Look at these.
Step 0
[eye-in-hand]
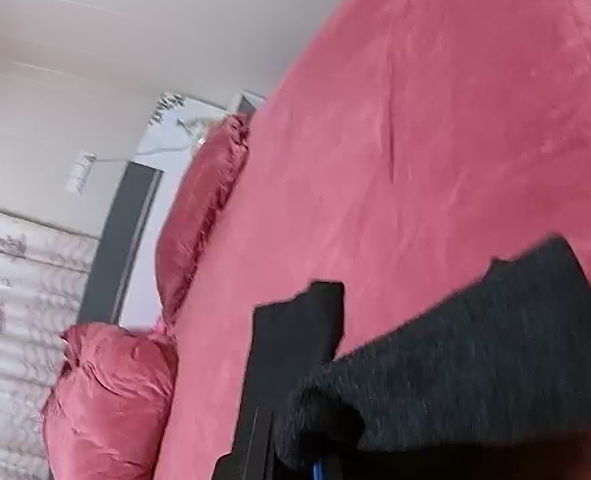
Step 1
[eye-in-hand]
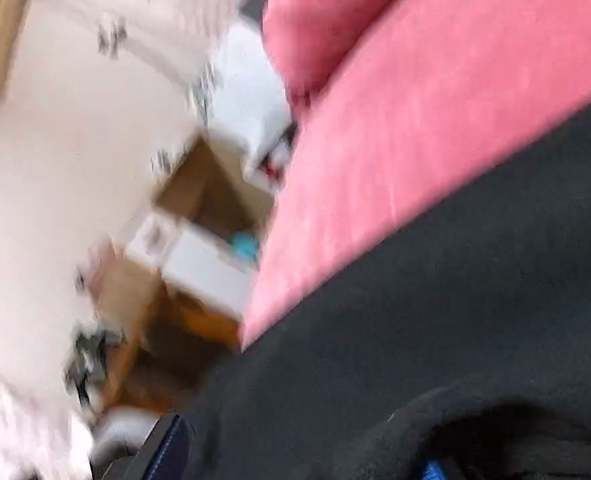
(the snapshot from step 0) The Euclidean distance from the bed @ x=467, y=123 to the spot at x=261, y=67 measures 1.9 m.
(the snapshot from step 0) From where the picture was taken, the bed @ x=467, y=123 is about 0.3 m away.
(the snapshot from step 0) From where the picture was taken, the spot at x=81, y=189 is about 2.2 m away.
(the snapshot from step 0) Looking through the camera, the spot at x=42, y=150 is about 2.1 m away.
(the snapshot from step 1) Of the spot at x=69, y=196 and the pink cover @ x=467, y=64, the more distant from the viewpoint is the spot at x=69, y=196.
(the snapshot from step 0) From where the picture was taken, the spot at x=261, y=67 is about 2.1 m away.
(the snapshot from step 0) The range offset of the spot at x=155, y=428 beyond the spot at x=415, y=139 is 0.7 m.
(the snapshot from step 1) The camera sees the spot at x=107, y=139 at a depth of 2.3 m.
